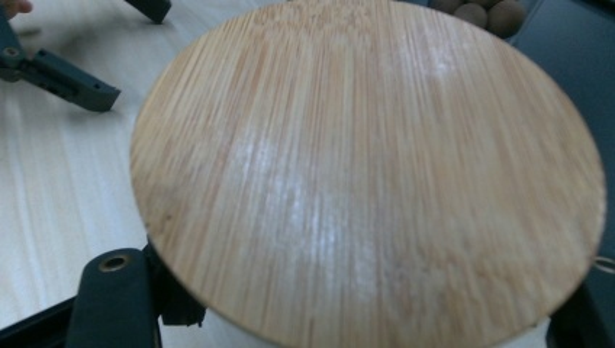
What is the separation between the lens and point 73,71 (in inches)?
6.66

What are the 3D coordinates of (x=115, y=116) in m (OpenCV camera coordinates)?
(-0.118, -0.035, 0.193)

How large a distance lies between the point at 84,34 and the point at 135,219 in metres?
0.178

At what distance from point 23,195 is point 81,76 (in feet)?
0.227

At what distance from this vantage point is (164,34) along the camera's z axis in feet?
0.787

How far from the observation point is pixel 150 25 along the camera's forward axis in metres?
0.246

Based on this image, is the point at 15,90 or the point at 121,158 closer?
the point at 121,158

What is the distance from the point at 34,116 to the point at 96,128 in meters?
0.043

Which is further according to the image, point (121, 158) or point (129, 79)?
point (129, 79)

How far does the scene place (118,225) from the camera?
15.2cm

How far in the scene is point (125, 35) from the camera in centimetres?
24.0

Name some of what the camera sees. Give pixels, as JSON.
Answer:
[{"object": "round bamboo lid", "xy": [370, 174]}]

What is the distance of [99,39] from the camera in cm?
23.7

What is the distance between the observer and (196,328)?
0.127 meters

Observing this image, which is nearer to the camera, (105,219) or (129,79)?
(105,219)

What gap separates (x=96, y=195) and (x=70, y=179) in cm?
2.0

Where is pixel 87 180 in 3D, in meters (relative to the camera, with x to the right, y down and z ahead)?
(-0.116, 0.004, 0.166)

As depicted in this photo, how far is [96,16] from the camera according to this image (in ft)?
0.830
